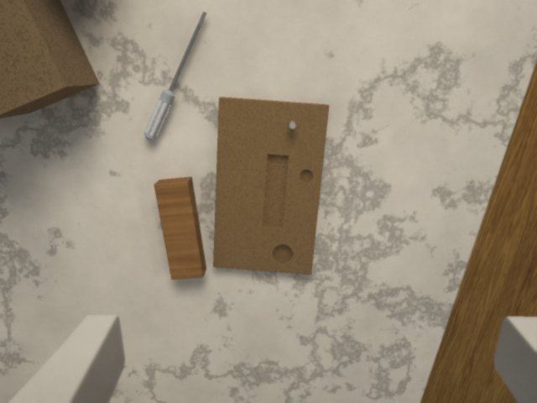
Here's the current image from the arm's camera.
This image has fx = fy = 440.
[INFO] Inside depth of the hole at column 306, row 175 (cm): 0.3
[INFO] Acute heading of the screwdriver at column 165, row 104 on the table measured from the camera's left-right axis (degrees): 62
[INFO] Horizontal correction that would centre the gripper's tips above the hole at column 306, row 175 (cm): 2.7
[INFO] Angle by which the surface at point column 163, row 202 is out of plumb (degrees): 90
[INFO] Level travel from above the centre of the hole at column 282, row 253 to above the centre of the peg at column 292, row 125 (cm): 11.4
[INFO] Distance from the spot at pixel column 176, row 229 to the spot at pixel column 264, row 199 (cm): 7.9
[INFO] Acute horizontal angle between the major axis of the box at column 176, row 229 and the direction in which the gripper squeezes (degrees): 84
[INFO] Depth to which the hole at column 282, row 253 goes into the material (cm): 0.5
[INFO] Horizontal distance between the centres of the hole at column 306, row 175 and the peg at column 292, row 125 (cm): 4.5
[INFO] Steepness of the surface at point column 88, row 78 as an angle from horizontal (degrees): 90
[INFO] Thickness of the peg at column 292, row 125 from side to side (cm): 0.5
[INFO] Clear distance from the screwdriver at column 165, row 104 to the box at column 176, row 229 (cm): 3.5
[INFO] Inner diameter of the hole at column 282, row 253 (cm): 1.8
